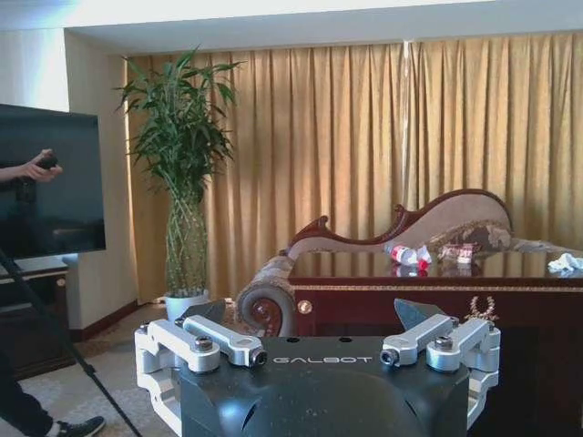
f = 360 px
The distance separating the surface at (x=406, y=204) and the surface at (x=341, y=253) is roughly 6.1 ft.
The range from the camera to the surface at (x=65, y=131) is 7.6 ft.
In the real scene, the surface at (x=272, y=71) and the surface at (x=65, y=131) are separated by 5.7 ft, point to point.
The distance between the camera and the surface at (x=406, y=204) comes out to 10.3 ft.
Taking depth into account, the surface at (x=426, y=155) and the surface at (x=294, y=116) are 4.0 ft apart.
